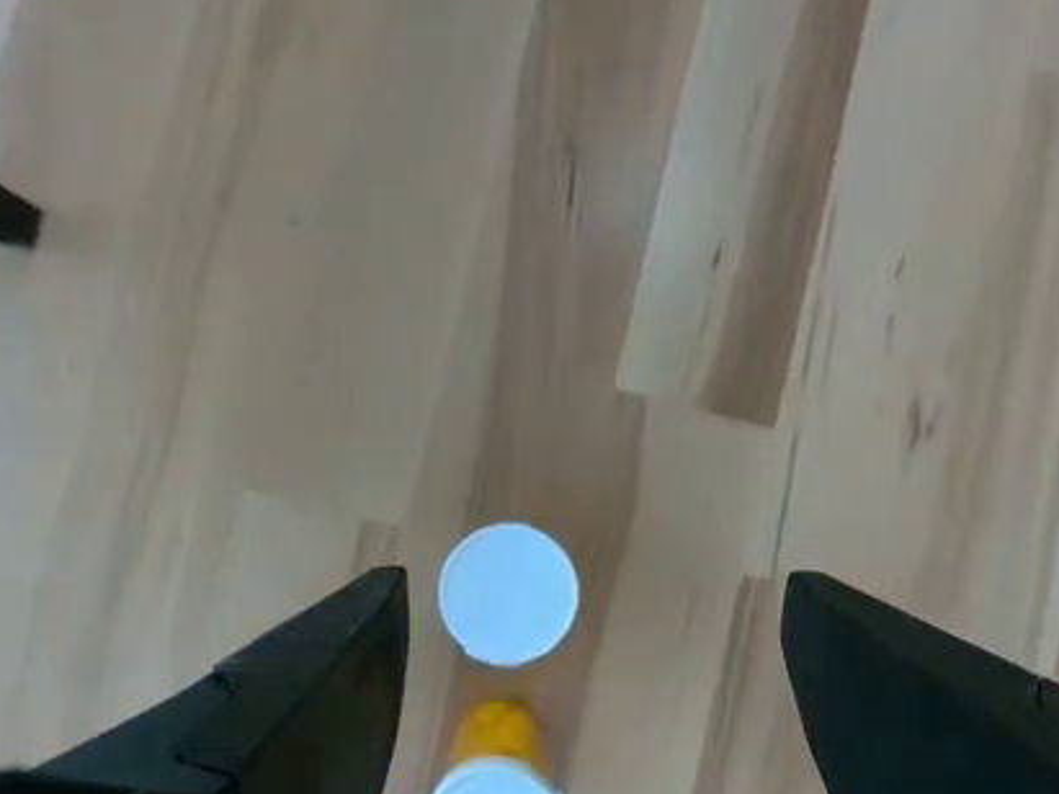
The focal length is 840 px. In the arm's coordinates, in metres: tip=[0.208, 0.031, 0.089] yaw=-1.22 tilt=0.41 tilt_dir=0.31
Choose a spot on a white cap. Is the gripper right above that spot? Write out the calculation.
White cap: pixel (511, 591)
Spot straight below the gripper: (589, 585)
Offset right in the picture ≈ -0.014 m
Offset up in the picture ≈ -0.001 m
Picture right, in the arm's axes = (cos(yaw), sin(yaw)) = (cos(-1.22), sin(-1.22)) = (0.344, -0.939)
Picture up, in the arm's axes = (-sin(yaw), cos(yaw)) = (0.939, 0.344)
Move = offset right × picture right + offset up × picture up = -0.014 × (0.344, -0.939) + (-0.001) × (0.939, 0.344) = (-0.006, 0.013) m
New position = tip + move = (0.208, 0.031) + (-0.006, 0.013) = (0.202, 0.044) m
Distance to move = √((-0.006)² + 0.013²) = 0.014 m
Lined up (within 0.02 m)? 0.014 < 0.02, so yes
